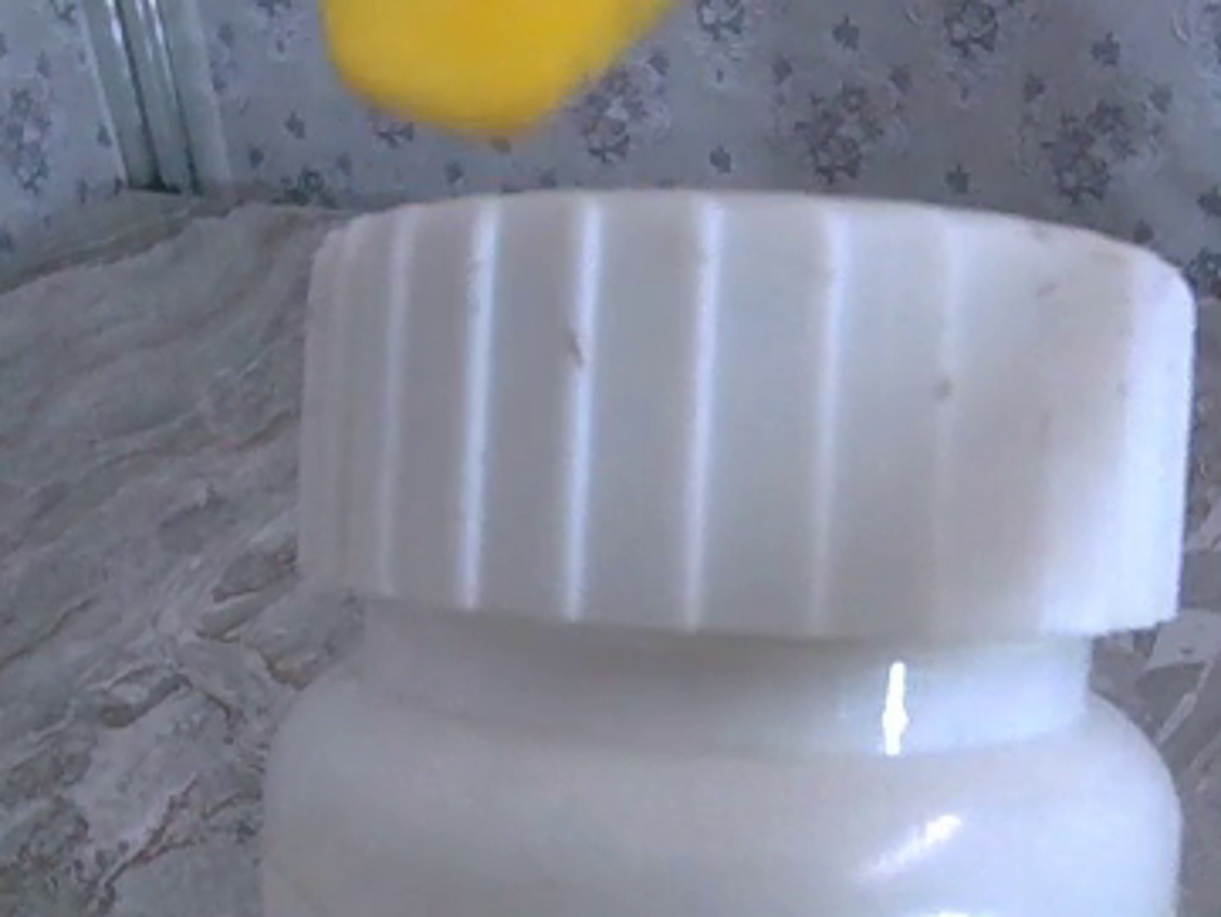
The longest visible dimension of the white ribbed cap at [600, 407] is 1.4 inches.
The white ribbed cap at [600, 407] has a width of 0.6 inches.
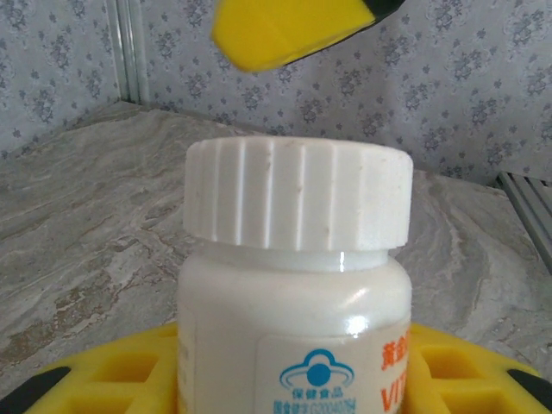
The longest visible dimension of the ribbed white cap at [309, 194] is 1.4 inches.
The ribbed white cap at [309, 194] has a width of 0.6 inches.
